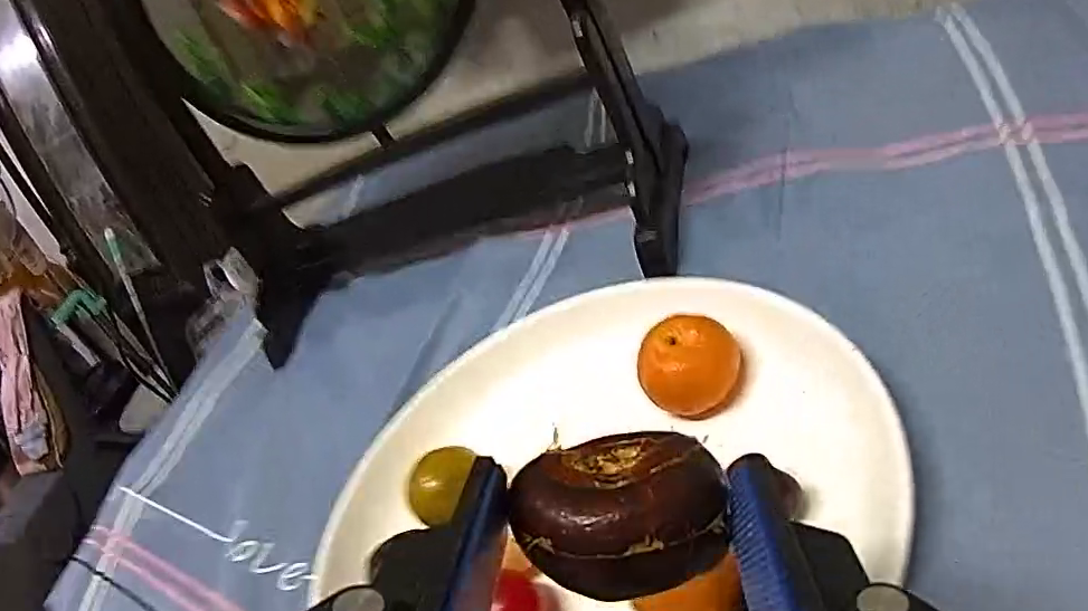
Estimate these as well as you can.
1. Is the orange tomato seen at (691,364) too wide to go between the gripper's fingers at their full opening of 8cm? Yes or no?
No
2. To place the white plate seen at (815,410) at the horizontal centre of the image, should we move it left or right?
left
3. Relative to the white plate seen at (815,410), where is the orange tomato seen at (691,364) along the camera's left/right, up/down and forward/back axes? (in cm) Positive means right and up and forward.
[-4.8, 1.7, 2.2]
